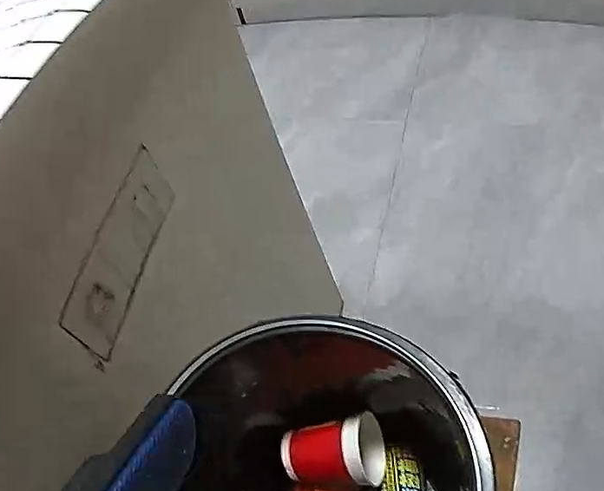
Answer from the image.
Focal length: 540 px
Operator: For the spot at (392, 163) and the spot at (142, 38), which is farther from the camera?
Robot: the spot at (392, 163)
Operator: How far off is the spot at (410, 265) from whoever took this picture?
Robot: approximately 1.136 metres
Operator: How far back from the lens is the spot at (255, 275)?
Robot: approximately 0.715 metres
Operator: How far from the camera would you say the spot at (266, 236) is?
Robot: approximately 0.741 metres
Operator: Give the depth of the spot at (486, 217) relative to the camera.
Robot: approximately 1.152 metres
